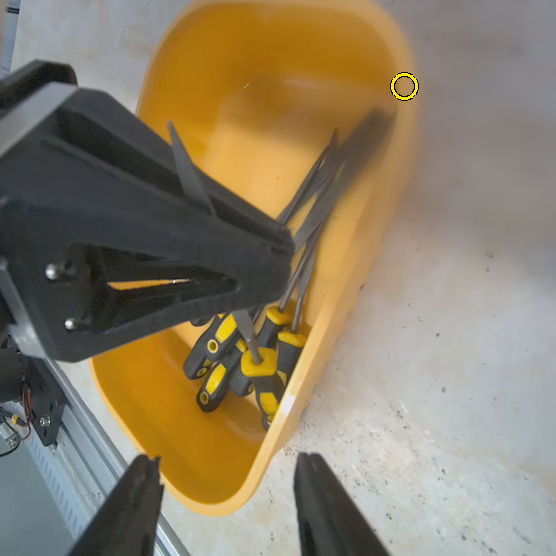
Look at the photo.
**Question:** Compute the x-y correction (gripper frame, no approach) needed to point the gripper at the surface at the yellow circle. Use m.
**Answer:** right: 0.061 meters; up: 0.080 meters

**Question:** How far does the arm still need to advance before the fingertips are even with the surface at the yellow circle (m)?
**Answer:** 0.074 meters

